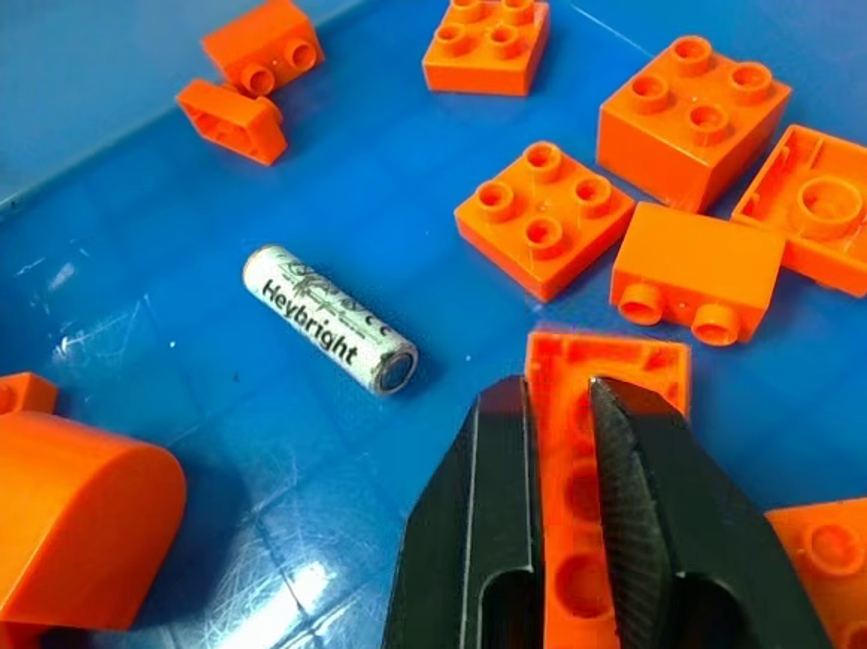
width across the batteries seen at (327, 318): 1.4 centimeters
